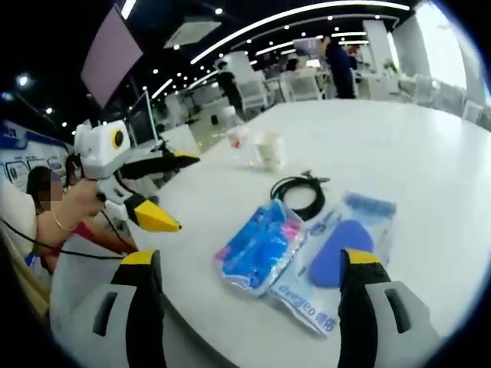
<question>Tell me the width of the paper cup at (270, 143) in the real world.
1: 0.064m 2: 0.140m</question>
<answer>1</answer>
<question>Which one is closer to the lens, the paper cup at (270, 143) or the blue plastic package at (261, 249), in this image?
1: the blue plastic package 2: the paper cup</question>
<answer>1</answer>
